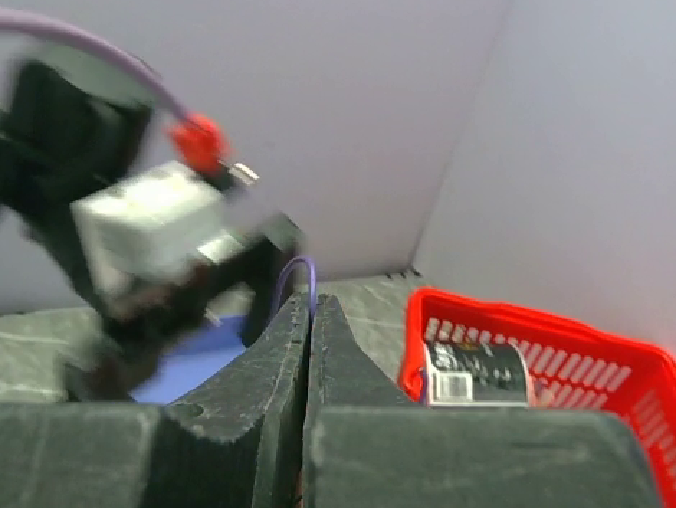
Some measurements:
Distance from camera to pixel <118, 66>: does it exceed 15cm? True or false?
True.

What depth does the camera see pixel <112, 7> at? Reply in plain English.
Somewhere near 60.2cm.

If I drew a straight line from pixel <118, 66> to pixel <650, 232>, how long would it be? Reply in plain English.
That's roughly 60.5cm.

